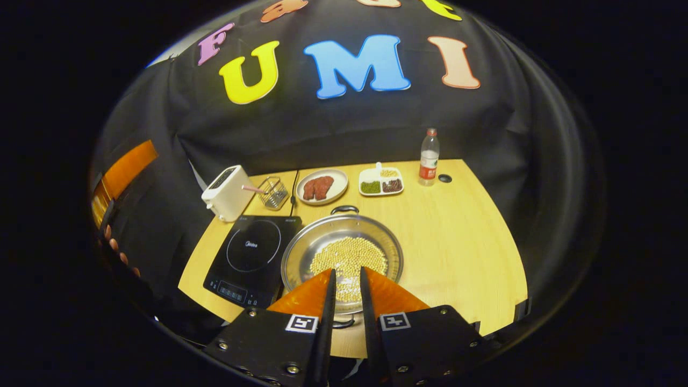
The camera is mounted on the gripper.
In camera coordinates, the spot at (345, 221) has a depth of 0.431 metres.
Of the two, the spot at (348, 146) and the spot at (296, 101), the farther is the spot at (348, 146).
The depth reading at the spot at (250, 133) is 0.646 metres.
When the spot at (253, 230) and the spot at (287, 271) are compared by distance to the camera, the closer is the spot at (287, 271).
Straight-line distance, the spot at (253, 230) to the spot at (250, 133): 0.498 metres.
